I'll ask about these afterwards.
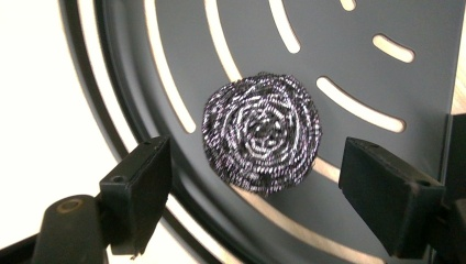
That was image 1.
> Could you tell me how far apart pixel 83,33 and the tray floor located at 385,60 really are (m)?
A straight line from pixel 83,33 to the tray floor located at 385,60 would be 0.195 m long.
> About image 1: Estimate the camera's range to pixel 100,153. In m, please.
The z-distance from the camera to pixel 100,153 is 0.160 m.
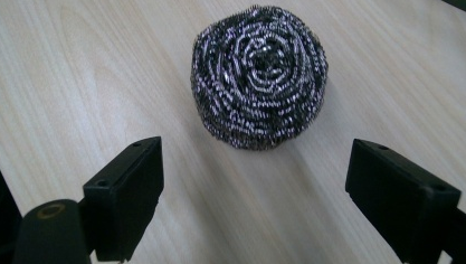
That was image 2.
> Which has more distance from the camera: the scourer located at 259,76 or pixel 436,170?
Out of pixel 436,170 and the scourer located at 259,76, the one further from the camera is pixel 436,170.
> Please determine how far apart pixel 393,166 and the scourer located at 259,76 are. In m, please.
A string stretched from pixel 393,166 to the scourer located at 259,76 would measure 0.053 m.
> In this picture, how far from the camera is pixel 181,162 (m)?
The distance from the camera to pixel 181,162 is 0.127 m.
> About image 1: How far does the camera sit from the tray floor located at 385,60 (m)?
Seen from the camera, the tray floor located at 385,60 lies at a depth of 0.140 m.
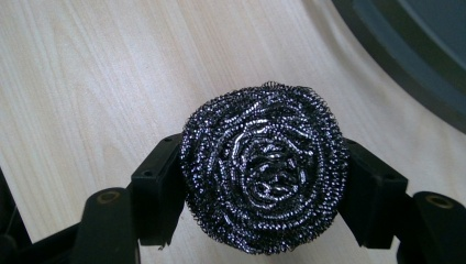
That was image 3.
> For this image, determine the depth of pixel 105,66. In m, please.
The camera's distance to pixel 105,66 comes out to 0.152 m.
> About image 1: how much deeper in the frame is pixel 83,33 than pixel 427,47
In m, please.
Compared with pixel 427,47, pixel 83,33 is farther from the lens by 0.025 m.
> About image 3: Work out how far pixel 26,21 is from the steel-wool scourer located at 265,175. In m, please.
The real-world distance between pixel 26,21 and the steel-wool scourer located at 265,175 is approximately 0.189 m.
